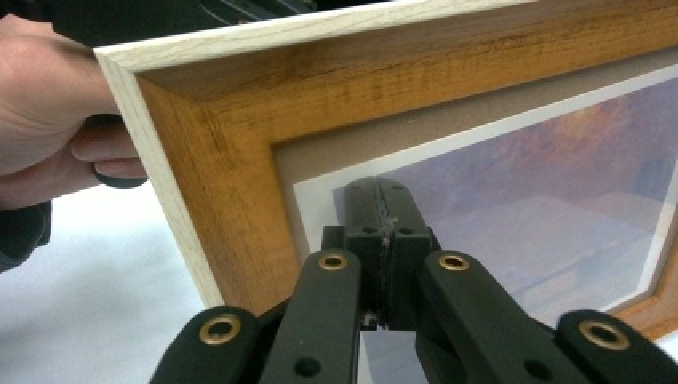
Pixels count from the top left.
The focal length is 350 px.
How far apart are point [106, 200] and point [371, 229] in real space, point to point?
[A] 72.9 cm
[B] 33.4 cm

B

From the camera, how far is point [55, 252]?
[A] 11.8 cm
[B] 18.2 cm
[C] 28.1 cm

C

Point [72, 186] is it farther from camera than point [106, 200]?
[A] Yes
[B] No

B

What is the depth value of point [371, 229]?
[A] 13.0 cm
[B] 8.1 cm

B

Depth-wise, point [71, 149] or point [88, 66]: which comes first?
[A] point [71, 149]
[B] point [88, 66]

B

Q: distance between point [55, 252] and point [88, 66]?
[A] 44.6 cm
[B] 25.5 cm

B

